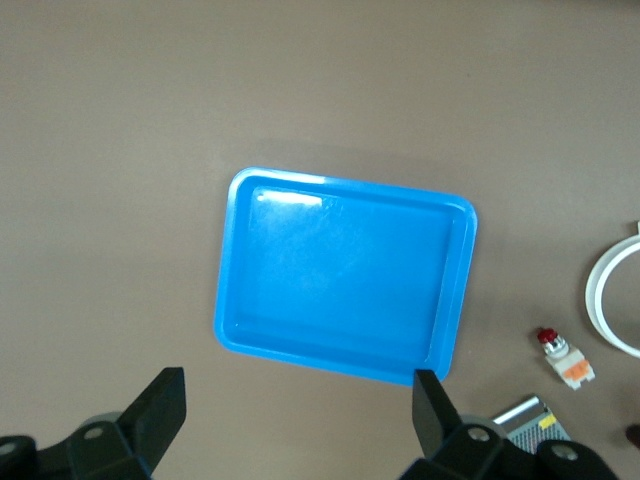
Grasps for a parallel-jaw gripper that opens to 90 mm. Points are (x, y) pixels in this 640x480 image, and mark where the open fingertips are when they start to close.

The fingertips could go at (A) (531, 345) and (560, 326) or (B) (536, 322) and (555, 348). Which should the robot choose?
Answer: A

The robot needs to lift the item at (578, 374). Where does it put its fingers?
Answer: [[541, 367], [579, 342]]

